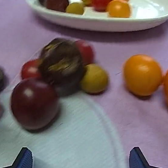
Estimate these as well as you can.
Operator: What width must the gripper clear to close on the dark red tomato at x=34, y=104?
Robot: 3.8 centimeters
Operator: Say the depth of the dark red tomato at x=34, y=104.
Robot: 13.2 centimeters
